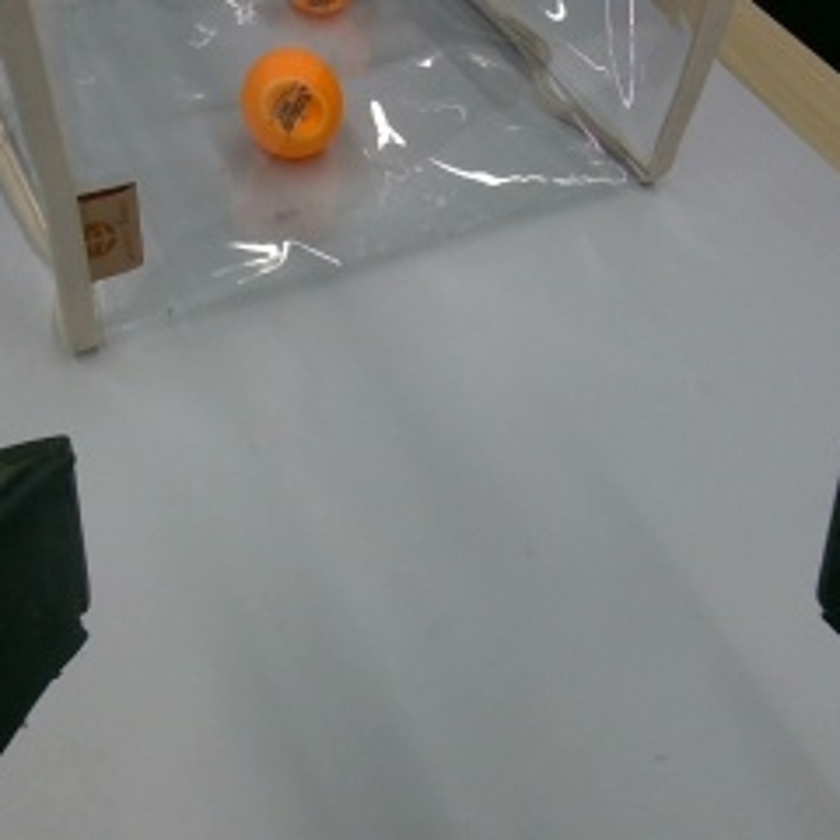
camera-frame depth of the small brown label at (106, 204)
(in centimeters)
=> 21.1 centimeters
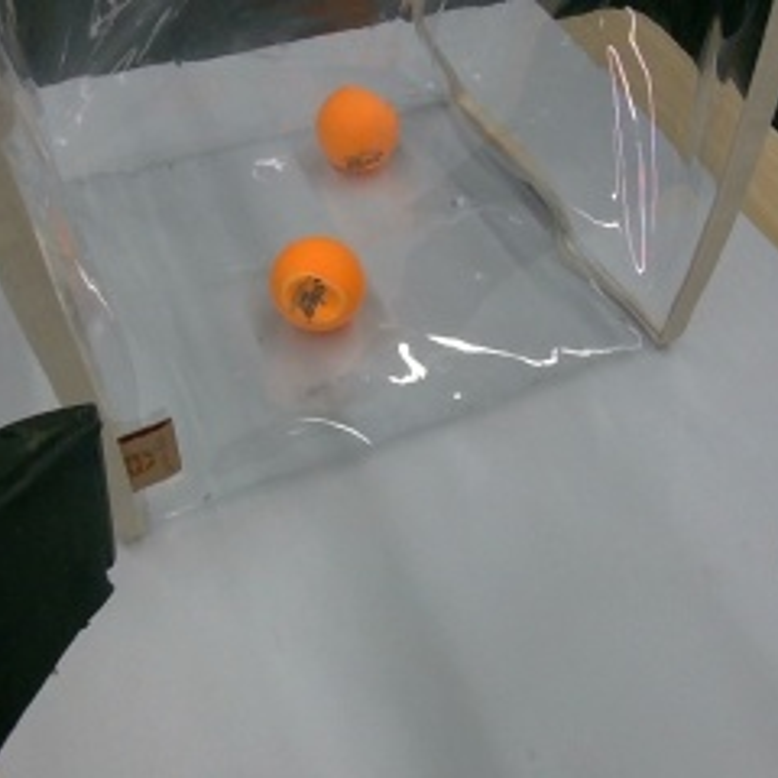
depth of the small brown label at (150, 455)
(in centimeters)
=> 22.3 centimeters
